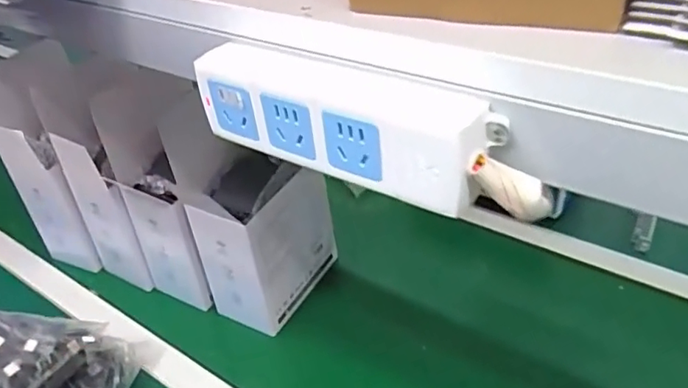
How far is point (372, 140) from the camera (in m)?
0.287
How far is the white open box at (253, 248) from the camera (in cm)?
74.9
